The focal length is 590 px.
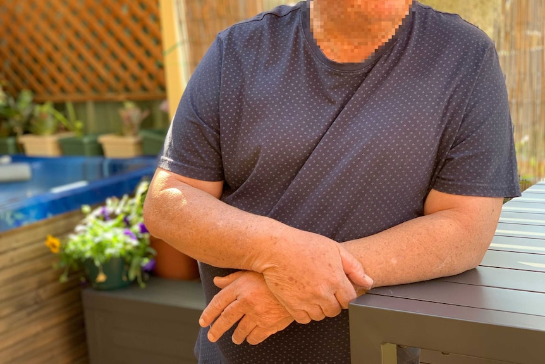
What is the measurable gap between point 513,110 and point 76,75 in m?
2.65

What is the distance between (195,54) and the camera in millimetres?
1927

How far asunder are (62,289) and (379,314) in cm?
147

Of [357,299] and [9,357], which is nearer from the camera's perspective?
[357,299]

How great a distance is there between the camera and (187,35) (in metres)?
1.92

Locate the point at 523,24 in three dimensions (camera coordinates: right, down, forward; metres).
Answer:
(0.66, -0.41, 1.55)

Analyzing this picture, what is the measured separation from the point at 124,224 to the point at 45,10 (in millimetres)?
2195

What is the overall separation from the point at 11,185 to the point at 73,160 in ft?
1.38

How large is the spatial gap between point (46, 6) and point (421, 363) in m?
3.31

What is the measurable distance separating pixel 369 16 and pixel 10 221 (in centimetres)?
138

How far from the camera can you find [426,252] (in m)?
0.71

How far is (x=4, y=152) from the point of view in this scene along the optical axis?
11.2 ft

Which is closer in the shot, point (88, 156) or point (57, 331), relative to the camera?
point (57, 331)

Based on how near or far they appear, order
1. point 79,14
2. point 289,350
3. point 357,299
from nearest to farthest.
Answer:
1. point 357,299
2. point 289,350
3. point 79,14

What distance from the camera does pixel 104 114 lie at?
3.46 metres

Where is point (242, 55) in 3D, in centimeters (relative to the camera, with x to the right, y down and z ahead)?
(-4, -17, 80)

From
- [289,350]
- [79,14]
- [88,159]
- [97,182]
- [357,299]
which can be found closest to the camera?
[357,299]

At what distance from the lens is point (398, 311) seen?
2.01ft

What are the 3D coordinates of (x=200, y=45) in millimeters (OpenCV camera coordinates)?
(-232, -442, 1905)

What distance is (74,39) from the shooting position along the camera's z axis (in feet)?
11.3

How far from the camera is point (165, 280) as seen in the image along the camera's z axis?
1.79 metres

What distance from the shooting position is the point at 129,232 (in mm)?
1789

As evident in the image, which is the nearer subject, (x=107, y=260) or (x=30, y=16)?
(x=107, y=260)
